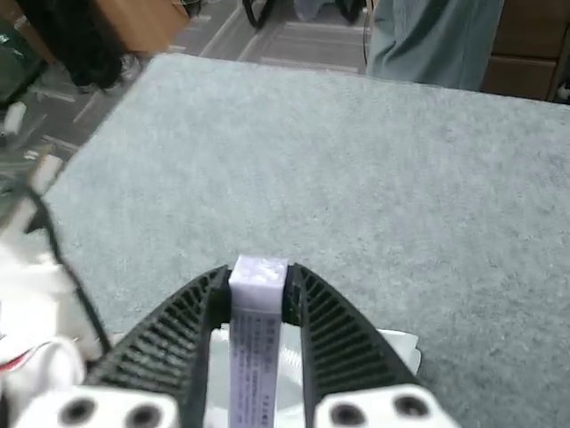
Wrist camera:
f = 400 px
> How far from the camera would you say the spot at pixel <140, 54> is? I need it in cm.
183.1 cm or so.
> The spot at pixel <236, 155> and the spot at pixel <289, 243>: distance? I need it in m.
0.147 m
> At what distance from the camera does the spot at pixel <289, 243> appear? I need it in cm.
Depth: 42.0 cm.
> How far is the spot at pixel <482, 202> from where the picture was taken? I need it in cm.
Looks like 37.5 cm.
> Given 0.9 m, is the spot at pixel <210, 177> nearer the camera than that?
Yes.
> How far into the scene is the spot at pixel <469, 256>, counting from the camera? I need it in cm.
35.7 cm.
